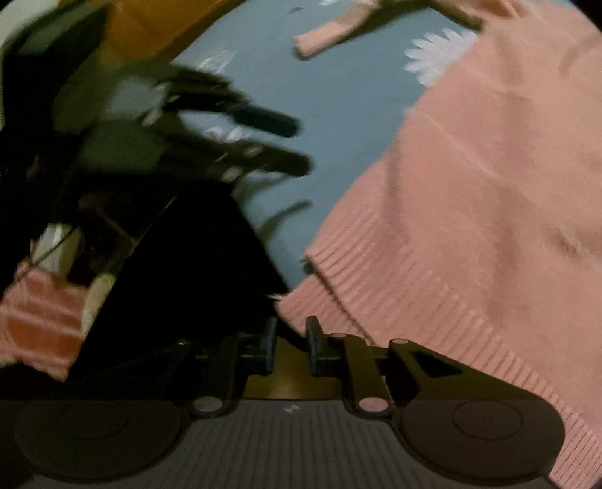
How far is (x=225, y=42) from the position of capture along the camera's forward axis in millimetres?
491

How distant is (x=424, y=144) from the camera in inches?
6.90

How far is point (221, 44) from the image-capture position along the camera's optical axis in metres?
0.495

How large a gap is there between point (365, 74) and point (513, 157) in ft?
0.600

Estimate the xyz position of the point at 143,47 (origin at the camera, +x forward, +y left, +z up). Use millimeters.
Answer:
(609, 496, 687)

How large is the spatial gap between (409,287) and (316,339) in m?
0.078

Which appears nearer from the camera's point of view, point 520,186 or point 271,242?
point 520,186

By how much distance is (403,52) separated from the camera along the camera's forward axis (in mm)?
234

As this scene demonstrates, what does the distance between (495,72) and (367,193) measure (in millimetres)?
175

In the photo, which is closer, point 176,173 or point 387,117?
point 176,173

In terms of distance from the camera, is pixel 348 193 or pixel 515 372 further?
pixel 348 193

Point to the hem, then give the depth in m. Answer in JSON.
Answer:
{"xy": [414, 293], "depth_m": 0.151}

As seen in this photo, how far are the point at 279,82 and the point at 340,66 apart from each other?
0.084 m

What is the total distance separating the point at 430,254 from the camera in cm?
15.5

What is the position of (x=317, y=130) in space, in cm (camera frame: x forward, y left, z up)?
(24.3, -1.9, 12.1)

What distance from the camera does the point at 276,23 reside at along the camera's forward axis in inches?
16.35

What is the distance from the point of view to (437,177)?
0.165 metres

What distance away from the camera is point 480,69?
0.167 metres
